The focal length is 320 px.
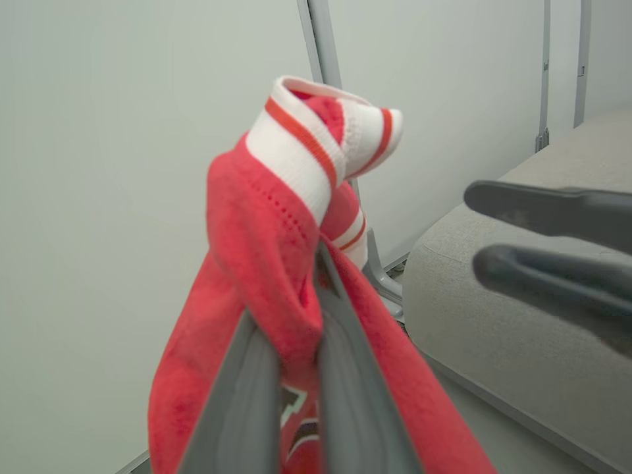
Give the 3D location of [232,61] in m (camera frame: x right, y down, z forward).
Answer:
(-0.152, -0.318, 0.563)

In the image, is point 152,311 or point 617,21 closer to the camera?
point 152,311

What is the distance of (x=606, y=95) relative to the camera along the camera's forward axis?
1.19 m

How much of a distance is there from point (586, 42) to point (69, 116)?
1671 mm

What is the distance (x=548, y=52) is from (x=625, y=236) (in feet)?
5.41

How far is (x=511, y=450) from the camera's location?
56.0 centimetres

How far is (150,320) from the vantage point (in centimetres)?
58.2

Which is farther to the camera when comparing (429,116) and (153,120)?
(429,116)

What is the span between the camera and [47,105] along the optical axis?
42.1 centimetres

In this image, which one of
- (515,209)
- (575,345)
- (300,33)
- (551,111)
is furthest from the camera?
(551,111)

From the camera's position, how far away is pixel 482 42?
1.00 metres

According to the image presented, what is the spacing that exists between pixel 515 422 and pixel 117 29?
0.94 meters

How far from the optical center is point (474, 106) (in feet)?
3.46

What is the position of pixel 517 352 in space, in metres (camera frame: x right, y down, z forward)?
(0.283, 0.163, 0.459)

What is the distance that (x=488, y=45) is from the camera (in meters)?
1.02

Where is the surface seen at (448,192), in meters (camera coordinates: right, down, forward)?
(0.449, -0.152, 1.096)

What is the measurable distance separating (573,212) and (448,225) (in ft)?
1.75

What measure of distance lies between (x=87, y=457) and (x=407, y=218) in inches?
37.06

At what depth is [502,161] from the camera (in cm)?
127.0

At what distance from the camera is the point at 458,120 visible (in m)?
1.02

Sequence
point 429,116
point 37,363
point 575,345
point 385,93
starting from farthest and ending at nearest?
point 429,116 > point 385,93 > point 37,363 > point 575,345

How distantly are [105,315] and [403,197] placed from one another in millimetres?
792
